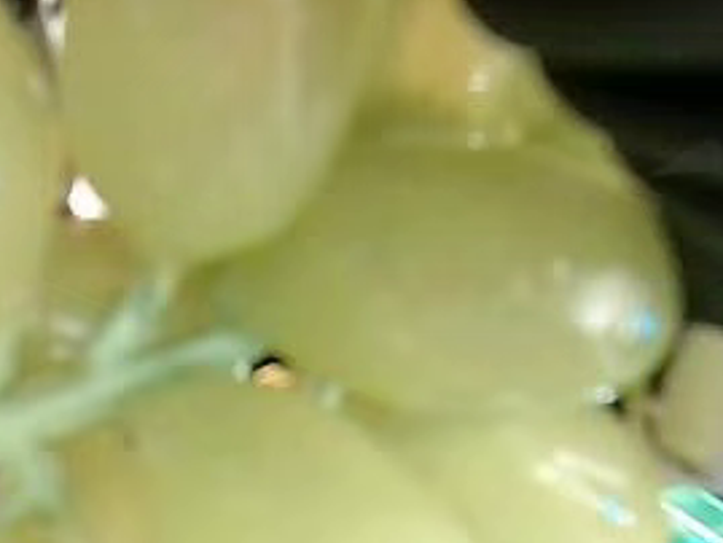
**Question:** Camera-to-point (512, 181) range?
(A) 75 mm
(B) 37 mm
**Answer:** A

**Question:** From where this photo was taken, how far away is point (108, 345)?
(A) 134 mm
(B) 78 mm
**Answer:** B

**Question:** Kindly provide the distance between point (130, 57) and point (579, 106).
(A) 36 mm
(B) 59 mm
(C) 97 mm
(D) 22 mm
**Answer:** A

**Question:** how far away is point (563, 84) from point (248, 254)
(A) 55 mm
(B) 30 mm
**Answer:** B

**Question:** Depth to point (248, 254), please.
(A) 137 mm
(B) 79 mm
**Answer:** B

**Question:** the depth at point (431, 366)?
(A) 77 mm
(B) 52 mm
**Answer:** A

